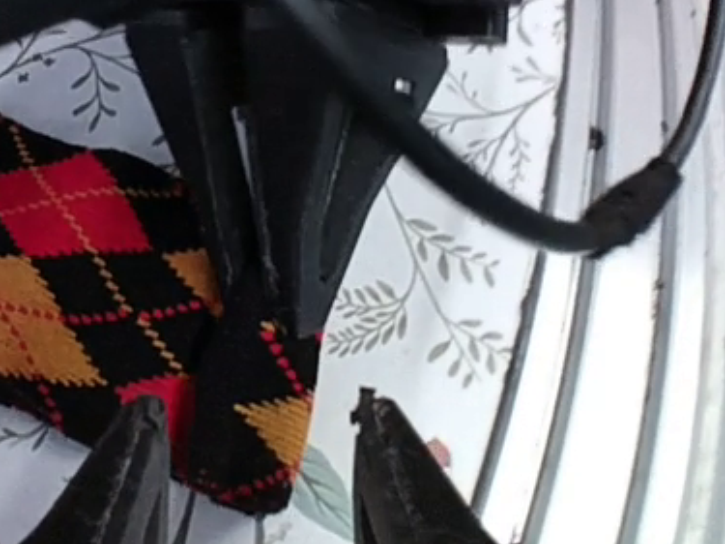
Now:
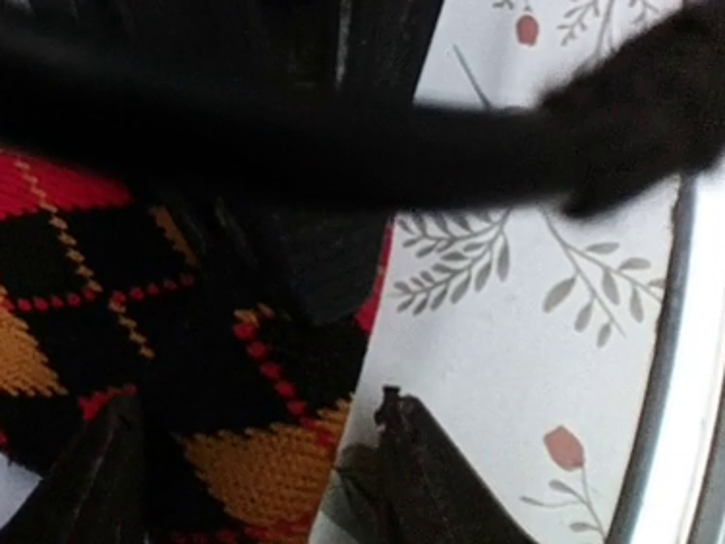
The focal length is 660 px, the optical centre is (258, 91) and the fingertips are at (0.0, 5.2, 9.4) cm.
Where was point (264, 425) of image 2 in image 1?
[270, 400]
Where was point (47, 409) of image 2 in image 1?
[91, 396]
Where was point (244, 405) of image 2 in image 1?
[252, 388]
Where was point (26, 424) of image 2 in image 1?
[75, 407]
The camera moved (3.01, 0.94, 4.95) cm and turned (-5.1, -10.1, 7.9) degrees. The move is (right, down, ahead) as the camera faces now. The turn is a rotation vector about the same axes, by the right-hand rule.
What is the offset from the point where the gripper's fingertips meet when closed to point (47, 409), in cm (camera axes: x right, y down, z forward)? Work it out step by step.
In image 1: (91, 396)
Lens distortion: noticeable, but triangulation still works here
Corrected for the turn = (91, 396) rotated by (5.1, 10.1, -7.9) degrees = (251, 332)
Shift in x = 251 - 47 = 204 px
Pixels from centre = 251 - 258 = -7 px
Depth = (focal length * move right - pixels from centre * move ahead) / shift = (660 * 3.01 - (-7) * 4.95) / 204 = (1986.6 - (-34.65)) / 204 = 2021.25 / 204 = 9.9 cm
Right of the camera: about -3.6 cm
Down from the camera: about 5.4 cm
From the fingertips = (right, down, depth) - fingertips = (-3.6, 5.4, 9.9) - (0.0, 5.2, 9.4) = (-3.6, 0.2, 0.5) cm
Is that point where the fingertips would close? maybe
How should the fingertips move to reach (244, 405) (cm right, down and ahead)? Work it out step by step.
In image 1: (252, 388)
Lens distortion: noticeable, but triangulation still works here
Corrected for the turn = (252, 388) rotated by (5.1, 10.1, -7.9) degrees = (404, 315)
Shift in x = 404 - 244 = 160 px
Pixels from centre = 404 - 258 = 146 px
Depth = (focal length * move right - pixels from centre * move ahead) / shift = (660 * 3.01 - 146 * 4.95) / 160 = (1986.6 - 722.7) / 160 = 1263.9 / 160 = 7.9 cm
Right of the camera: about -0.2 cm
Down from the camera: about 4.1 cm
From the fingertips = (right, down, depth) - fingertips = (-0.2, 4.1, 7.9) - (0.0, 5.2, 9.4) = (-0.2, -1.1, -1.5) cm
Is that point where the fingertips would close? maybe
